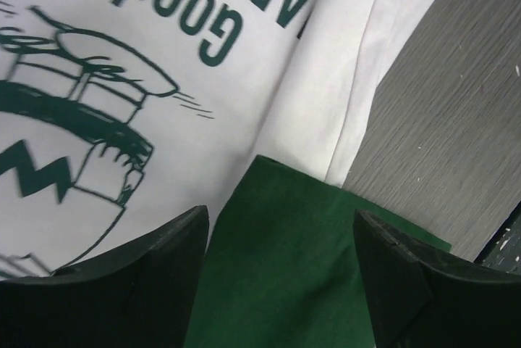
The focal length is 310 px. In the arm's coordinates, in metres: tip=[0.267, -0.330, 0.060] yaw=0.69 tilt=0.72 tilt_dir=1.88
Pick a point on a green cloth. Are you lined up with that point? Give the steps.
Green cloth: at (279, 297)
Going straight down, the gripper lands at: (261, 195)
Offset right in the picture ≈ 0.013 m
Offset up in the picture ≈ -0.073 m
Picture right, in the arm's axes = (cos(yaw), sin(yaw)) = (cos(0.69), sin(0.69)) = (0.771, 0.637)
Picture up, in the arm's axes = (-sin(yaw), cos(yaw)) = (-0.637, 0.771)
Move = offset right × picture right + offset up × picture up = 0.013 × (0.771, 0.637) + (-0.073) × (-0.637, 0.771) = (0.057, -0.048) m
Target = tip + move = (0.267, -0.330) + (0.057, -0.048) = (0.324, -0.378) m
Length of the move = √(0.057² + (-0.048)²) = 0.075 m
Lined up (within 0.02 m)? 0.075 ≥ 0.02, so no
